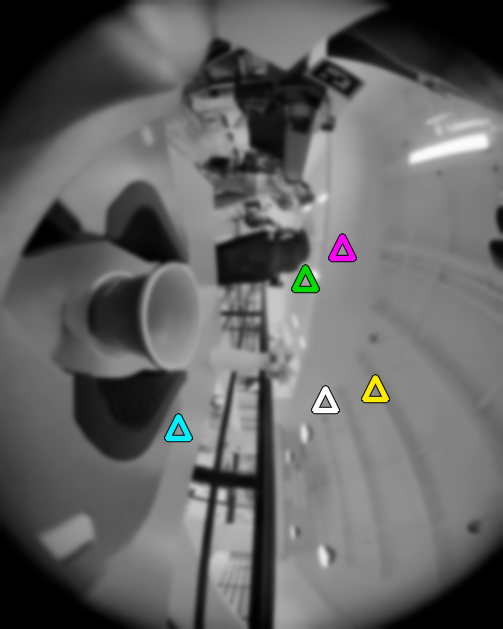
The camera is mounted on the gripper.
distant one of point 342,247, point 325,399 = Point 325,399
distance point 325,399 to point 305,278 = 474 centimetres
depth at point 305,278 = 605 centimetres
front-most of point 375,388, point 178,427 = Point 178,427
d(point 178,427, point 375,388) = 400 centimetres
